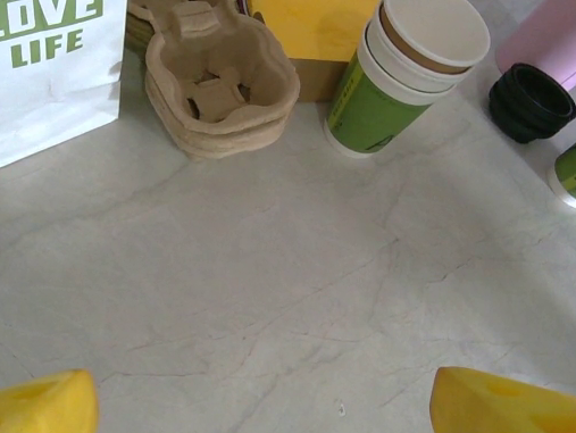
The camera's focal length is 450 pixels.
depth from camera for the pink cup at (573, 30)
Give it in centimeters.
Around 51.7 centimeters.
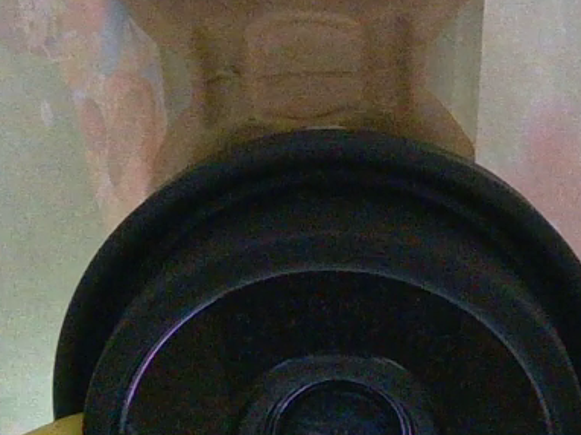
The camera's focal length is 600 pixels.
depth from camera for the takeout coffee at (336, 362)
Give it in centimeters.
Around 7.5 centimeters.
